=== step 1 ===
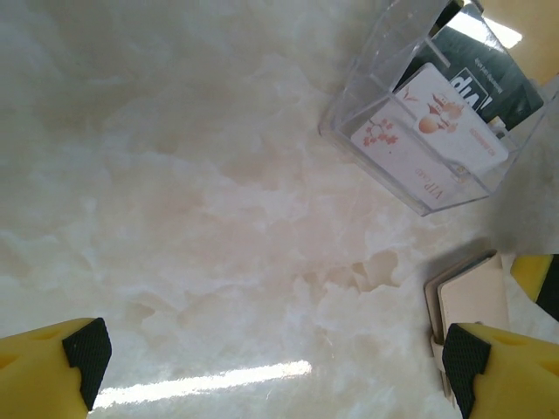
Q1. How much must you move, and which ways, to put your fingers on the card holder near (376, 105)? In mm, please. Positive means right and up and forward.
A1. [+53, +43, +121]

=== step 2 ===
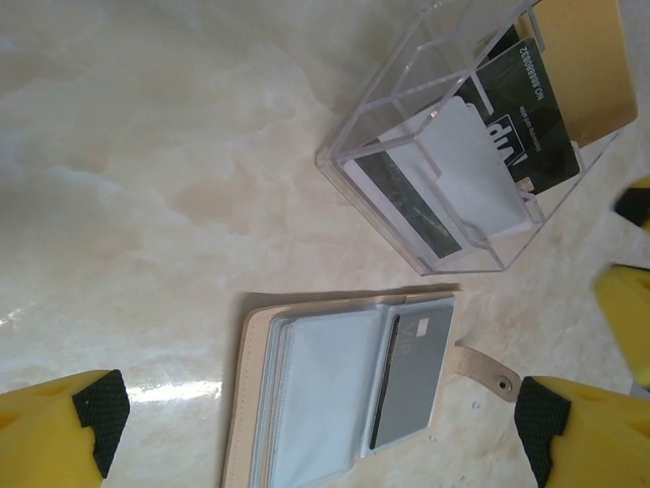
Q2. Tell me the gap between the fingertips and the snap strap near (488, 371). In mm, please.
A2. 213

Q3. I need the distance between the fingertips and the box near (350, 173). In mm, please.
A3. 110

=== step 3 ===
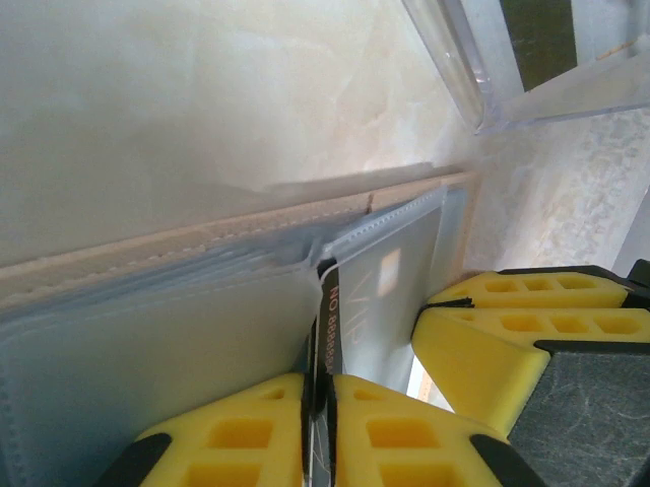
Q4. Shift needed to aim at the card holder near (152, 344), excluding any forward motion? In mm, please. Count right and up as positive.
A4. [-27, +30]

